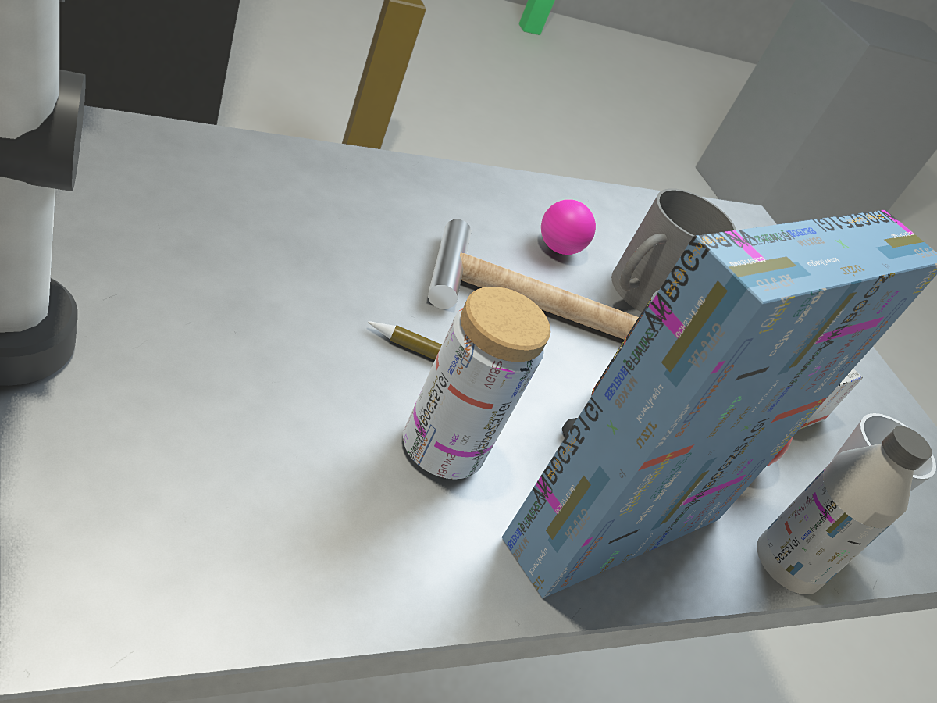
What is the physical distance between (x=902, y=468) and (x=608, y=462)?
0.238 m

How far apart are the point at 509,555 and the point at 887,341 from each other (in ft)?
8.084

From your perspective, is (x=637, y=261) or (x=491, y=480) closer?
(x=491, y=480)

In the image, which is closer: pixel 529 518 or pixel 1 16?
pixel 1 16

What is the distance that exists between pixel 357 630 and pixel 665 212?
1.848 feet

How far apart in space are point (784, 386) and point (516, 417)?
24.1cm

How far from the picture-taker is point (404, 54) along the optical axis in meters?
2.085

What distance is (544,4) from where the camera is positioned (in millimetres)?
3465

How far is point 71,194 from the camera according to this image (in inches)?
29.49

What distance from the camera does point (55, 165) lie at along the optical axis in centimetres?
49.4

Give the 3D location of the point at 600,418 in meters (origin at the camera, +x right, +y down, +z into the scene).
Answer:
(0.080, 0.041, 0.547)

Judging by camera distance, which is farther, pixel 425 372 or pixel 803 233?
pixel 425 372

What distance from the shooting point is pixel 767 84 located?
9.409 feet

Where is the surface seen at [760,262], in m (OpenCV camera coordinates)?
(0.154, -0.047, 0.473)

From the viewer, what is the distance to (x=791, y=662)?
1.712 metres

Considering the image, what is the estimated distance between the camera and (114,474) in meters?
0.574

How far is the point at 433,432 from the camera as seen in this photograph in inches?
25.08
